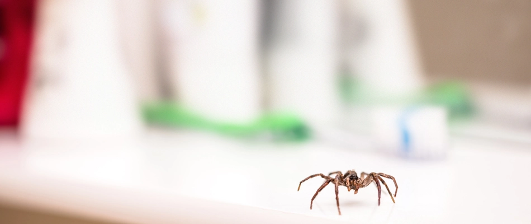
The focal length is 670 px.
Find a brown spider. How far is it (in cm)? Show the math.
Location: (352, 183)
Opposite edges: (299, 184), (395, 182)
Size in pixels = √((395 - 299)² + (184 - 182)²) = 96 px
True size ≈ 2.6 cm
Depth = focal length · true size / size in pixels = 670 · 2.6 / 96 = 18.1 cm
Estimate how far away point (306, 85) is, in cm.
26.7
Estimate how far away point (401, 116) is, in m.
0.228
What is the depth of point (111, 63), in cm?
26.2
